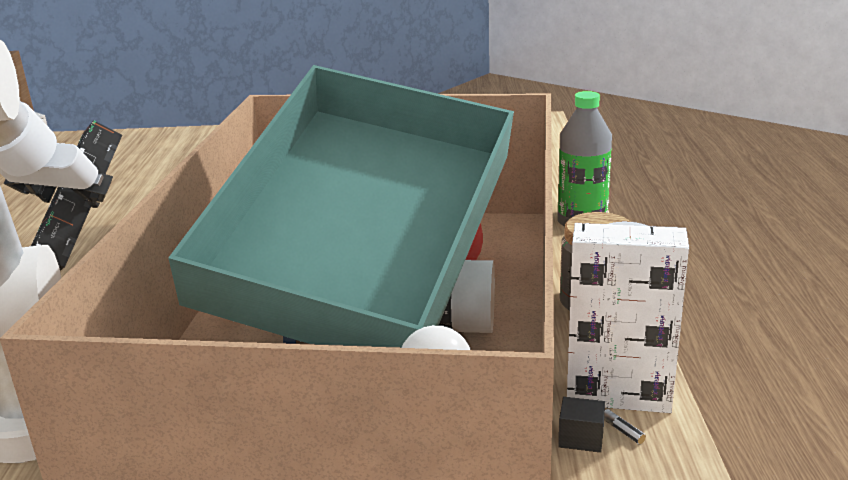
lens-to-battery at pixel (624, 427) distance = 76.1 cm
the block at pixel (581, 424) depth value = 73.7 cm
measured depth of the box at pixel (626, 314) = 75.3 cm
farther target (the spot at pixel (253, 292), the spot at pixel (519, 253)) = the spot at pixel (519, 253)
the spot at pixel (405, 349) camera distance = 59.6 cm
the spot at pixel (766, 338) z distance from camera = 239.6 cm
